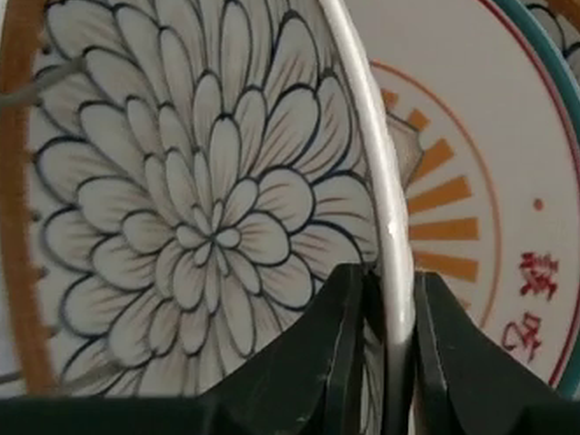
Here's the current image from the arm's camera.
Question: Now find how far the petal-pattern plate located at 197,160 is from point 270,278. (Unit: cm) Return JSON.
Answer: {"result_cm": 4.3}

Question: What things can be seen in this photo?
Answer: A plate with a flower pattern, a white round item with a sunburst and red characters, and black gripper fingers are in view.

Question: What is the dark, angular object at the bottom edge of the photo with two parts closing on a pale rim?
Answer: It is the robot's gripper.

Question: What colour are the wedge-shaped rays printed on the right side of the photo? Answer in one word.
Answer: Orange

